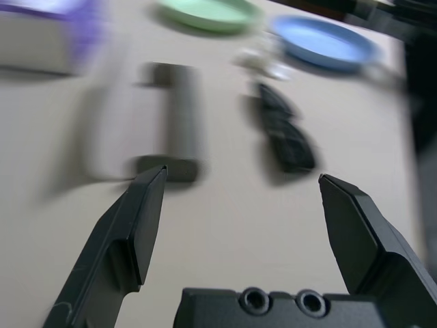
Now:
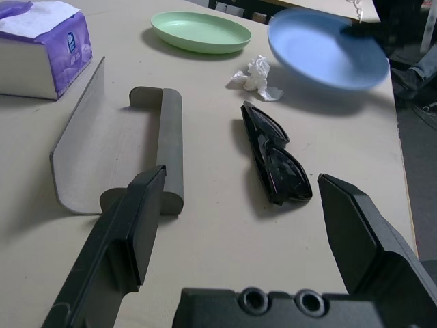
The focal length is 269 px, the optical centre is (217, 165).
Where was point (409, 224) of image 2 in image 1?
[409, 193]
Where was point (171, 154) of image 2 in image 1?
[188, 125]
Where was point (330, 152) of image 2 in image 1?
[336, 127]
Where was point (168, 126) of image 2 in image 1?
[184, 100]
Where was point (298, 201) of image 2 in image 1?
[307, 171]
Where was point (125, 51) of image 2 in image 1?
[135, 28]
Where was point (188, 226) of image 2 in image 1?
[206, 191]
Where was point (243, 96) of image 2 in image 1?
[252, 73]
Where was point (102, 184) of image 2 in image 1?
[124, 152]
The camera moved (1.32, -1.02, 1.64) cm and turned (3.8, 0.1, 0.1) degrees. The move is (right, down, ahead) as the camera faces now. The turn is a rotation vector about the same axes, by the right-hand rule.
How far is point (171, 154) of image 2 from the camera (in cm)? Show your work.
In image 1: (188, 125)
Lens distortion: small
Without the rotation = (188, 125) rotated by (-3.8, -0.1, -0.1) degrees = (188, 143)
Shift in x = 188 − 171 = 17 px
Pixels from centre = 188 − 217 = -29 px
Depth = (focal length × move right − pixels from centre × move ahead) ÷ shift = (269 × 1.32 − (-29) × 1.64) ÷ 17 = (355.08 − (-47.56)) ÷ 17 = 402.64 ÷ 17 = 23.7 cm
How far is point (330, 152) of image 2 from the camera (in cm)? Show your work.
In image 1: (336, 127)
Lens distortion: small
Without the rotation = (336, 127) rotated by (-3.8, -0.1, -0.1) degrees = (335, 145)
Shift in y = 145 − 152 = -7 px, too small to triangulate
Depth by eye ≈ 31.8 cm
